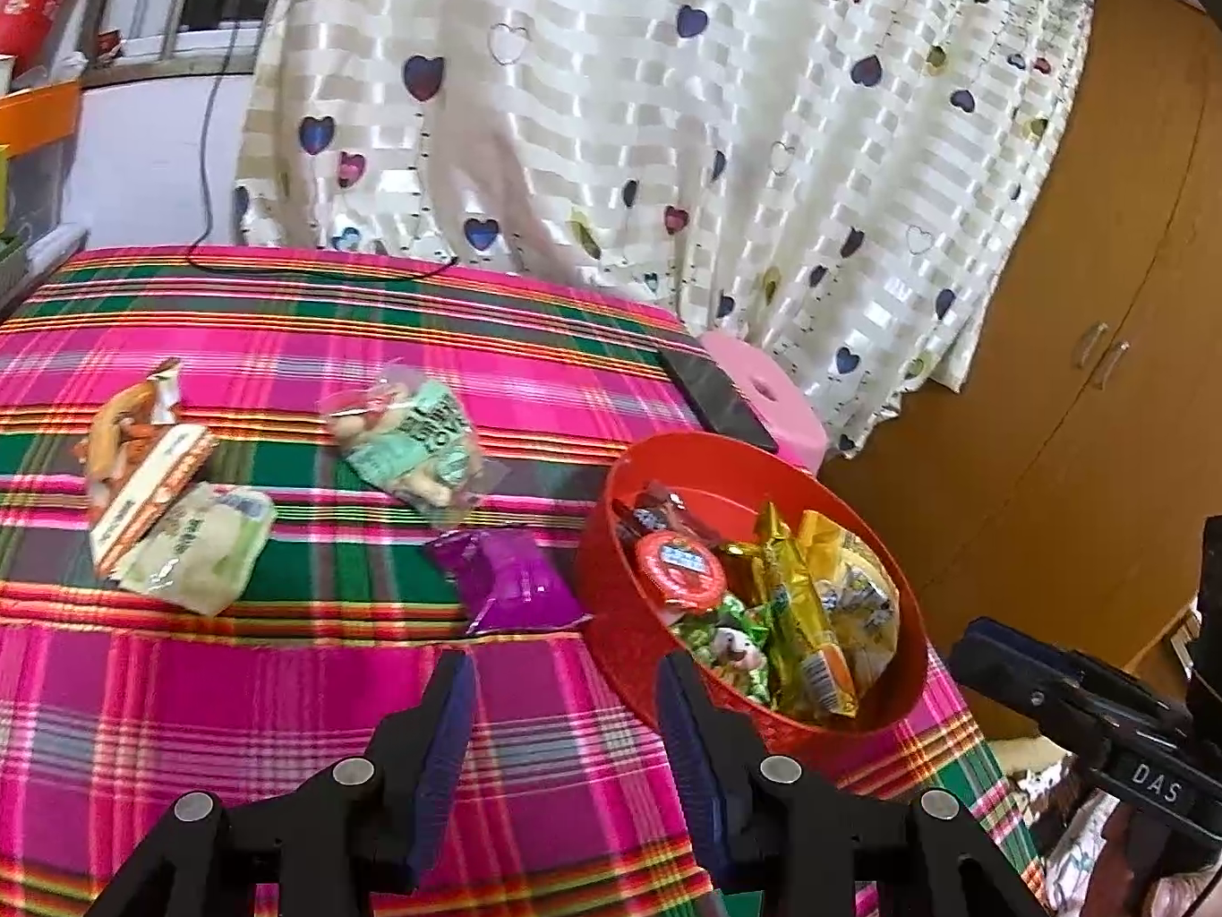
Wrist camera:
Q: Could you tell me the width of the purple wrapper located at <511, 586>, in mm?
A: approximately 45mm
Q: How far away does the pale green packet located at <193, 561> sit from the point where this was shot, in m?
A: approximately 0.198m
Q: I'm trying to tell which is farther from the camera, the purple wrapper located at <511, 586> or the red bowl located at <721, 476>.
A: the red bowl
